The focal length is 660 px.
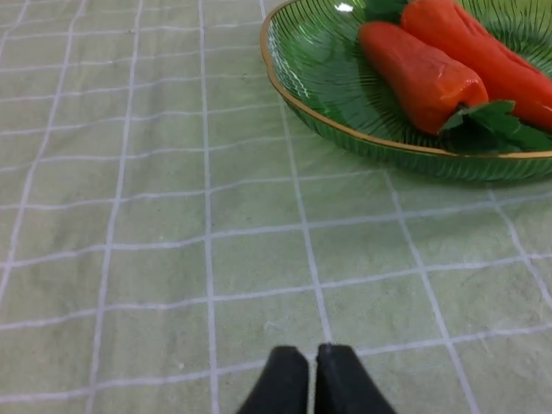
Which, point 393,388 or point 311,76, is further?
point 311,76

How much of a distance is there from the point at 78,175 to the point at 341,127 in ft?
0.491

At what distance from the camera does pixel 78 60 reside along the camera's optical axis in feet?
1.558

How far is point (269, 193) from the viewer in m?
0.347

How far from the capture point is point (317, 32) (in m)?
0.443

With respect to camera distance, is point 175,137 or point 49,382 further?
point 175,137

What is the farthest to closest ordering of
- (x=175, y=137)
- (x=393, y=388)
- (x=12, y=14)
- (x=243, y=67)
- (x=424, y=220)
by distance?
(x=12, y=14) > (x=243, y=67) > (x=175, y=137) > (x=424, y=220) > (x=393, y=388)

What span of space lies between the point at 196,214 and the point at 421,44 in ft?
0.557

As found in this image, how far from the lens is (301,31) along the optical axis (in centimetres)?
43.4

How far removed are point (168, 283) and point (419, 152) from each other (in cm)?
13.1

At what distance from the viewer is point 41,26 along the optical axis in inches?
20.39

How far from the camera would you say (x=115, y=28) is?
20.02 inches

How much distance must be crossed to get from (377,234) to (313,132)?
9.4cm

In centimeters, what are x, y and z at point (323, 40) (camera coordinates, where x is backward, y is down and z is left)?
(-44.4, -11.1, -3.2)

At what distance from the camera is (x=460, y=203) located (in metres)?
0.330

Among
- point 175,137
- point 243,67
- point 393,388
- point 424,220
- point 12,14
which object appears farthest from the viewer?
point 12,14

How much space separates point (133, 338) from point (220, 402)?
2.02 inches

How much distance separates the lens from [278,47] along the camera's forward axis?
40.7cm

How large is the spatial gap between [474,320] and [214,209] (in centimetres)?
14.1

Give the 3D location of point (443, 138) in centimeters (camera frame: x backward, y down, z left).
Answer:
(-34.8, -3.6, -8.8)

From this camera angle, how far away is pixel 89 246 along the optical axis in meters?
0.326

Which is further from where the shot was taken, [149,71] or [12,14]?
[12,14]

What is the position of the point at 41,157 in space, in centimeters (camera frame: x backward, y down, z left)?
(-38.7, -2.8, 13.5)
